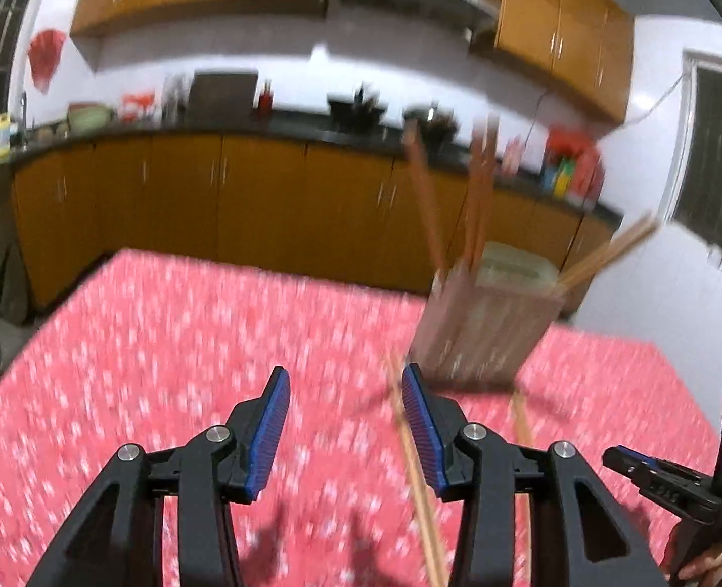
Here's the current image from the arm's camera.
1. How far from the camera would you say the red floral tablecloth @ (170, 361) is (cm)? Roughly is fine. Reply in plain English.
The depth is 27 cm.
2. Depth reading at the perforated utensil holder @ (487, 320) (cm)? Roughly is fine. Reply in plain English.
I'd estimate 26 cm.
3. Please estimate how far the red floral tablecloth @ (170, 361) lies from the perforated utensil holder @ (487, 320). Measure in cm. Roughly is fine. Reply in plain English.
Just about 30 cm.
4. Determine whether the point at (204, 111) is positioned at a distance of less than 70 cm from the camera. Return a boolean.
false
